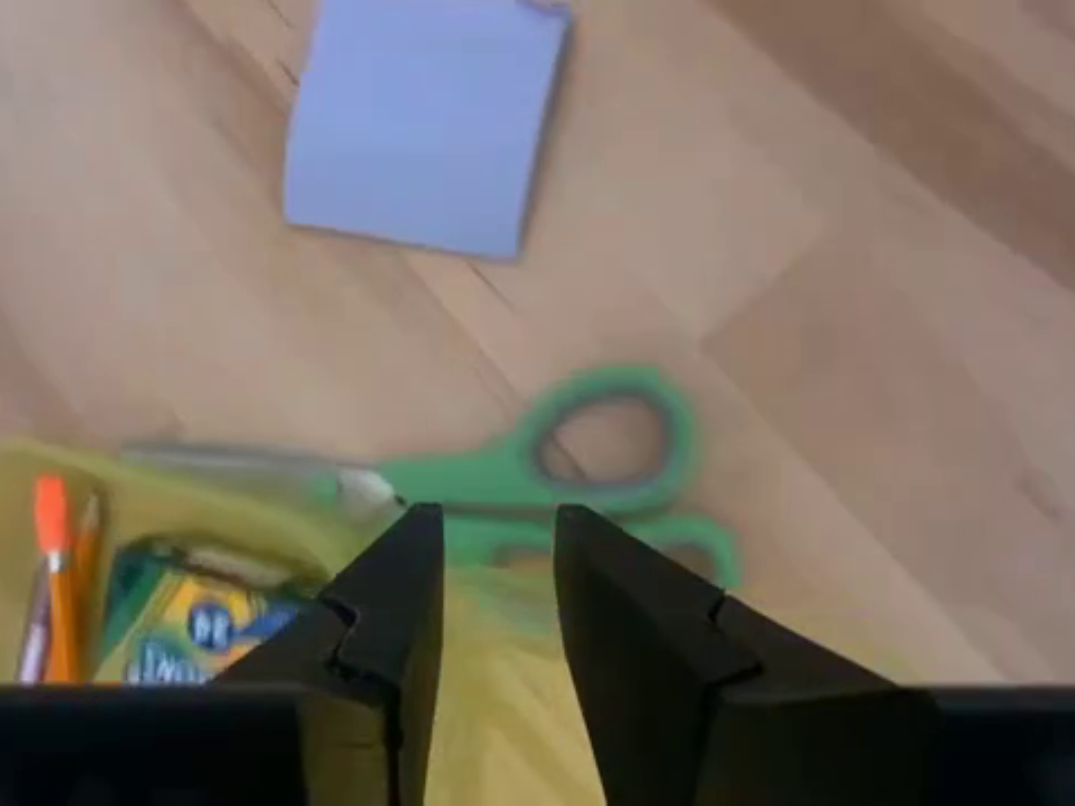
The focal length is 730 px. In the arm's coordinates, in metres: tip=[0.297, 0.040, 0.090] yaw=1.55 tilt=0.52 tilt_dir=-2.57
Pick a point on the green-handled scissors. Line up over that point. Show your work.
Green-handled scissors: at (567, 469)
Where the gripper would land: (584, 498)
Offset right in the image ≈ -0.005 m
Offset up in the image ≈ 0.009 m
Image right, in the arm's axes = (cos(yaw), sin(yaw)) = (cos(1.55), sin(1.55)) = (0.021, 1.000)
Image up, in the arm's axes = (-sin(yaw), cos(yaw)) = (-1.000, 0.021)
Move = offset right × image right + offset up × image up = -0.005 × (0.021, 1.000) + 0.009 × (-1.000, 0.021) = (-0.009, -0.005) m
Target = tip + move = (0.297, 0.040) + (-0.009, -0.005) = (0.288, 0.035) m
Distance to move = √((-0.009)² + (-0.005)²) = 0.010 m
Lined up already (within 0.02 m)? 0.010 < 0.02, so yes
